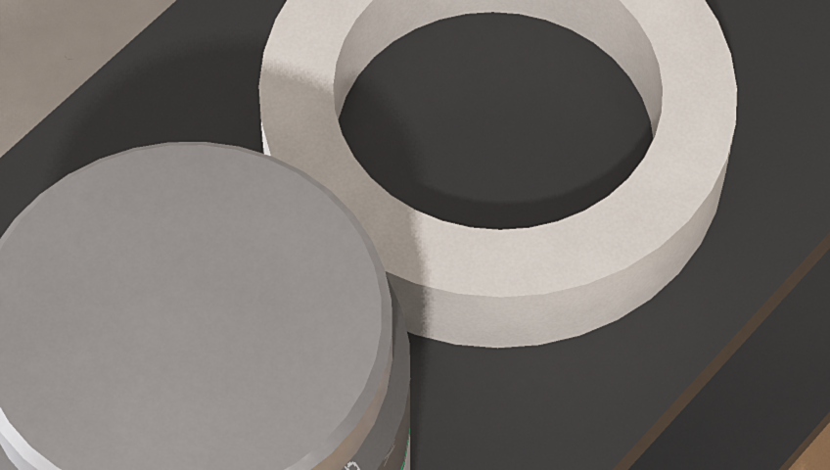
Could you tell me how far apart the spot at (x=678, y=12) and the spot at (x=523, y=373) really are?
Roughly 94 millimeters.
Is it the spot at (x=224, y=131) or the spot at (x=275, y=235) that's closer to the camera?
The closer one is the spot at (x=275, y=235).
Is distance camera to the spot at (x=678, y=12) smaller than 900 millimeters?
Yes
